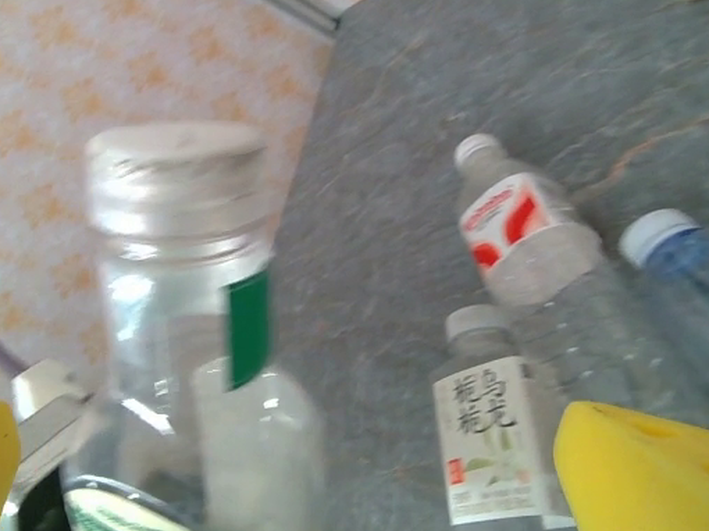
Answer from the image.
1. Cropping slivers off the image's upper edge, which object is lost sooner, the blue-capped bottle seen at (669, 255) or the white-labelled bottle seen at (488, 414)?
The blue-capped bottle.
2. Reading this image like a line of Arabic text, which would you reach first, the white-labelled bottle seen at (488, 414) or the blue-capped bottle seen at (669, 255)?
The blue-capped bottle.
3. Filling the blank in 'the blue-capped bottle seen at (669, 255) is to the ___ of the white-labelled bottle seen at (488, 414)', which word makes it true, right or left?
Right.
4. Of the gripper's right or left sides in the wrist camera view, which one lacks the red-labelled bottle seen at (516, 234)?
Left.
5. If this picture were rotated 90 degrees clockwise, which of the blue-capped bottle seen at (669, 255) or the white-labelled bottle seen at (488, 414) would be further left?
The white-labelled bottle.
6. Hand placement for shoving the red-labelled bottle seen at (516, 234) away from the gripper: left or right side of it, from the camera's view?
Left.
